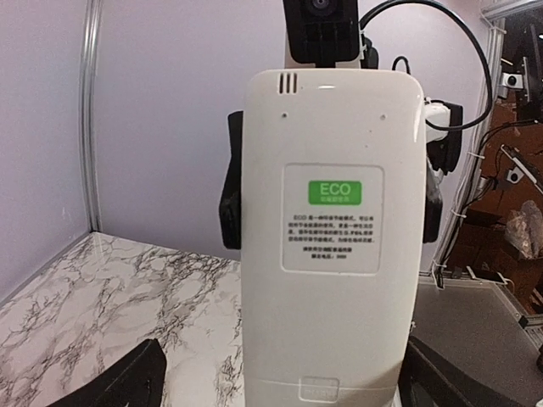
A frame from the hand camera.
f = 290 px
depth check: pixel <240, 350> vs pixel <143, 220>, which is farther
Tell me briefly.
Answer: Looks like pixel <143, 220>.
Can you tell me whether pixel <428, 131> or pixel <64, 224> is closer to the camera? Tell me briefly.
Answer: Closer: pixel <428, 131>
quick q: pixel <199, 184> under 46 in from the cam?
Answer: yes
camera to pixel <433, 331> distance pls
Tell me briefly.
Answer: It's 20.3 in away.
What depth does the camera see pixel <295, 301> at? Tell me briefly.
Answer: Pixel <295, 301> sits about 3.1 in away.
